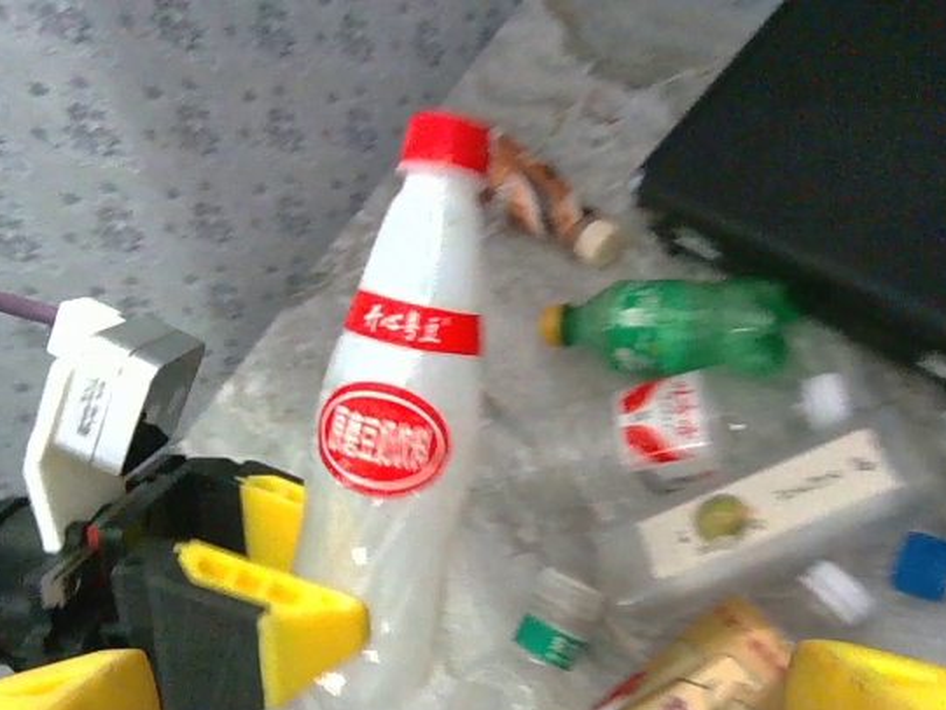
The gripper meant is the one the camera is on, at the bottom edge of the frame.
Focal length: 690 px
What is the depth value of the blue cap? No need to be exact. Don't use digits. three hundred thirteen millimetres
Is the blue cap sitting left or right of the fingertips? right
